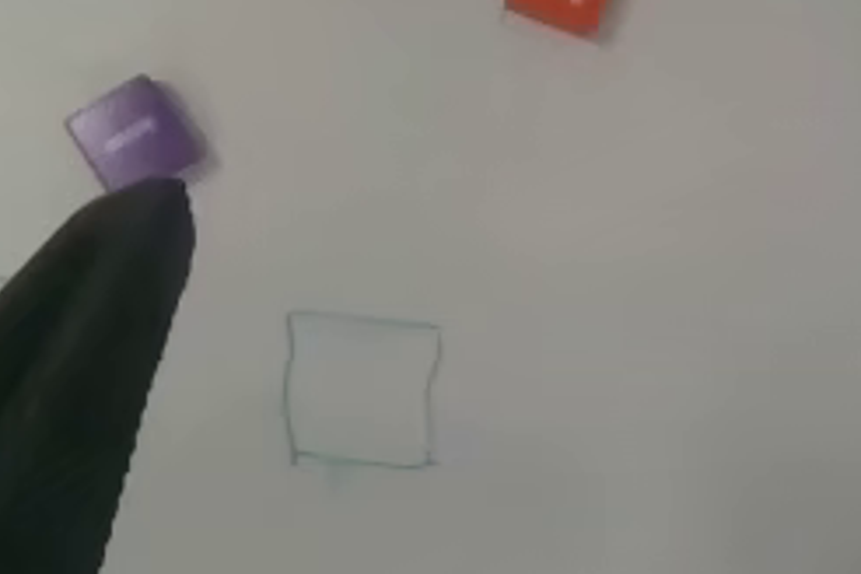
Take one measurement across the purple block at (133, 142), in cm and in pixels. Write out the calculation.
Real span ≈ 3.2 cm
Edge pixels: (96, 167), (181, 111)
Span in the image = √((181 - 96)² + (167 - 111)²) = 102 px
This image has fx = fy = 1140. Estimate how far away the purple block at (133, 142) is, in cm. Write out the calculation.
Distance = focal length · real span / span in the image = 1140 · 3.2 / 102 = 35.8 cm
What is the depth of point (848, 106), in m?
0.382
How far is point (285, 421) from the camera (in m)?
0.375
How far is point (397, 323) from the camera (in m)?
0.377
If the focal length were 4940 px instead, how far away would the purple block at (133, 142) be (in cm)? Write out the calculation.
Distance = focal length · real span / span in the image = 4940 · 3.2 / 102 = 155.0 cm
